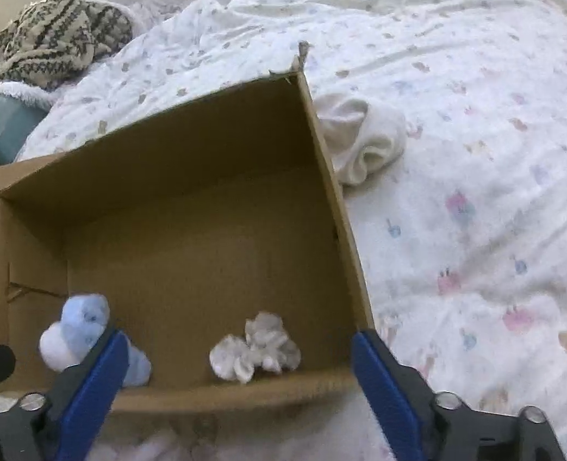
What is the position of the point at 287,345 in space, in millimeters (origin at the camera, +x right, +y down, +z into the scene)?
(4, 80, 225)

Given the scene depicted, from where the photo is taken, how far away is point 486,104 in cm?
33.0

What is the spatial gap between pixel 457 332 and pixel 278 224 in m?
0.166

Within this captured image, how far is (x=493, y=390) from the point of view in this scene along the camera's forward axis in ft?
0.555

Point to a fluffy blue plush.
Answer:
[77,331]

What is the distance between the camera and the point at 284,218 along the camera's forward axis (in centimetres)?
27.5

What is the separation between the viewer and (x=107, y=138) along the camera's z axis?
0.686ft

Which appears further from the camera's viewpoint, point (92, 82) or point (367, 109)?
point (92, 82)

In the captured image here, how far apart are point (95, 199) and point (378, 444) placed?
30.8 centimetres

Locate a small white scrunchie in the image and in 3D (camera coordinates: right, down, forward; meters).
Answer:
(254, 353), at (-0.018, 0.082, 0.213)

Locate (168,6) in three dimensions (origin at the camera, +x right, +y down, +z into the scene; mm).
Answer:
(-461, -985, 1158)

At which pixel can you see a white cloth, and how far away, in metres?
[360, 141], 0.282 metres

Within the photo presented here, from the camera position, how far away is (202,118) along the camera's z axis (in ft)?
0.708

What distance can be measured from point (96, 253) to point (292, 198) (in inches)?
7.95

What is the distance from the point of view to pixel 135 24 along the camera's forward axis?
32.71 inches

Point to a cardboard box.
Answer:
[332,217]

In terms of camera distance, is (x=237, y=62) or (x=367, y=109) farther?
(x=237, y=62)

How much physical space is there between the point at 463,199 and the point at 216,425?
10.85 inches

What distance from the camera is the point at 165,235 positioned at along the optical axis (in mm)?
290

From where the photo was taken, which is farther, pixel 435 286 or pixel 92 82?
pixel 92 82

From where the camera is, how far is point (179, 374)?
24.2 cm
